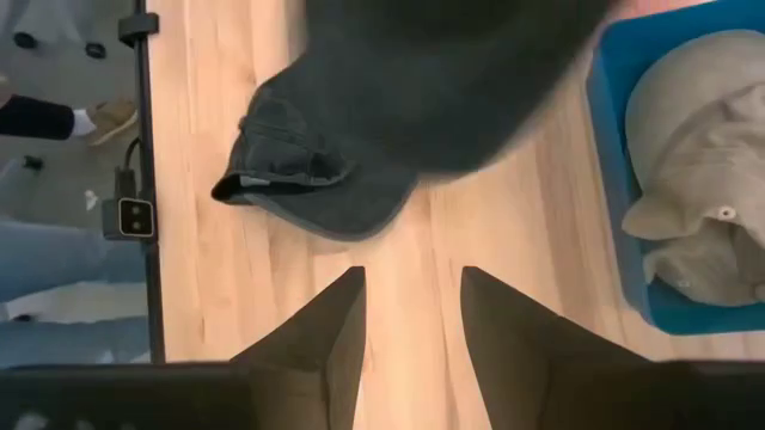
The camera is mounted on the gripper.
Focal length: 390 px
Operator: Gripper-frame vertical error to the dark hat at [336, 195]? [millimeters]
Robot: The TCP, moving up or down in the end effector's frame to center on the dark hat at [336, 195], needs to go 65 millimeters down.
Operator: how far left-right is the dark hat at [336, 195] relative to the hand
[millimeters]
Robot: I'd say 57 millimeters to the left.
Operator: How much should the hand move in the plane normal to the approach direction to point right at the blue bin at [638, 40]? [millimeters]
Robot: It's 215 millimeters to the right and 84 millimeters up in the gripper's frame.
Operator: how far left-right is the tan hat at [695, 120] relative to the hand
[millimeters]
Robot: I'd say 226 millimeters to the right.
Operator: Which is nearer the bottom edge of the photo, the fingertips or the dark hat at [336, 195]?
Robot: The fingertips are closer to the bottom edge than the dark hat at [336, 195].
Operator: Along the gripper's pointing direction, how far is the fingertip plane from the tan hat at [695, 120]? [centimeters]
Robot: Around 20.0 centimeters forward.
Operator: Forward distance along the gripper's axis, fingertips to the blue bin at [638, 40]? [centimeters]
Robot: Approximately 27.1 centimeters.
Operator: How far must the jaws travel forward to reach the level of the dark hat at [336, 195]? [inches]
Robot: That'd be 11.6 inches.
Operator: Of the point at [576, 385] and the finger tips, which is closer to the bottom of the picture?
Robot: The point at [576, 385] is closer to the bottom edge than the finger tips.
